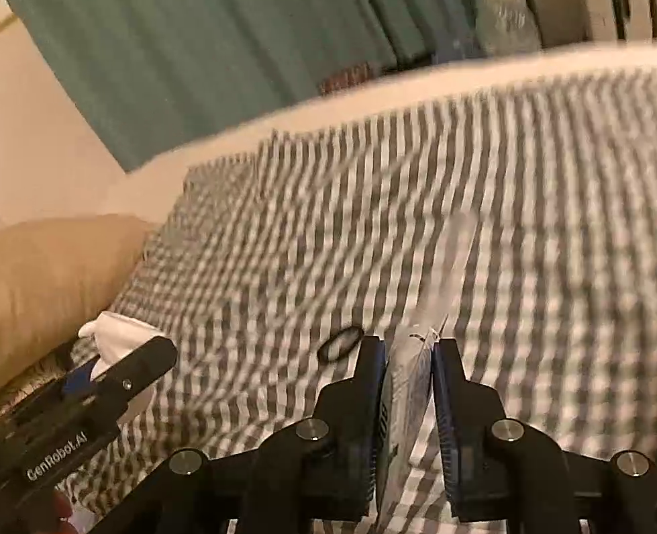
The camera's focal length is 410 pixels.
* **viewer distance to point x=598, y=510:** 5.5 cm
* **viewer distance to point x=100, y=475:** 38.3 cm
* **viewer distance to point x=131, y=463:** 37.1 cm
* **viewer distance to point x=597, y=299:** 23.8 cm
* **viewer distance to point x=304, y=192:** 50.4 cm
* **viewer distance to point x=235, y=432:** 34.0 cm
